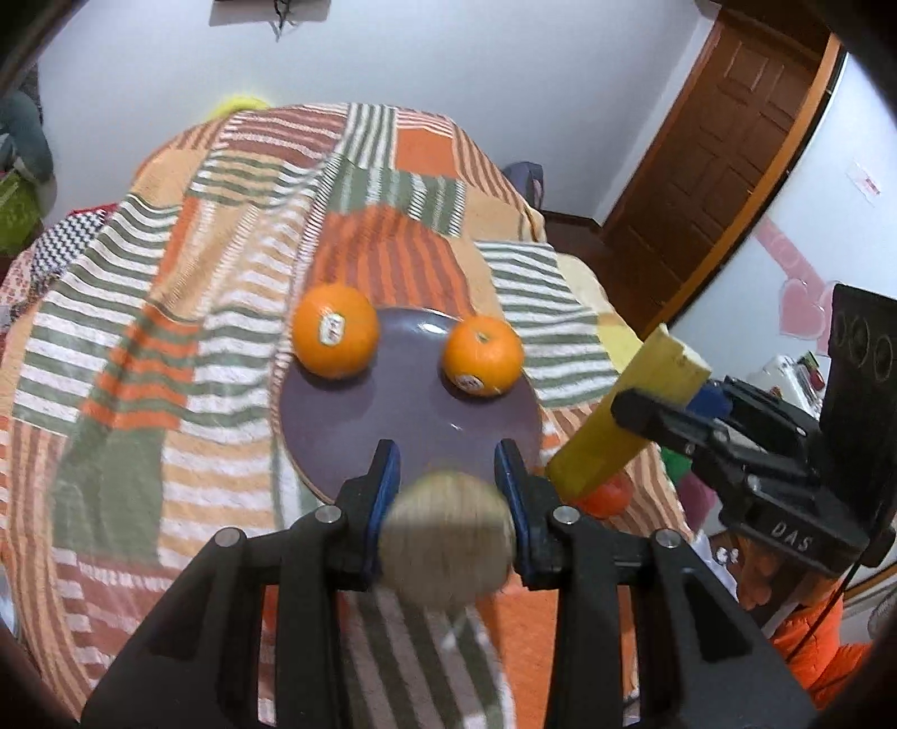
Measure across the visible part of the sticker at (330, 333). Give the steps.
Physical span ~ 2.2 cm
Edges: (329, 346), (333, 312)
Span in pixels = sqrt((333 - 329)**2 + (346 - 312)**2) = 34 px
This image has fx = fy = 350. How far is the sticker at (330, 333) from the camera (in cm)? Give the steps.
Depth = focal length * physical span / span in pixels = 350 * 2.2 / 34 = 22.6 cm
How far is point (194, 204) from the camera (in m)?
0.30
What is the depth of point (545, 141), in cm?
142.7
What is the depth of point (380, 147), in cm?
48.6
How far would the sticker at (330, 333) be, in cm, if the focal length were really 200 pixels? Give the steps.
Depth = focal length * physical span / span in pixels = 200 * 2.2 / 34 = 12.9 cm
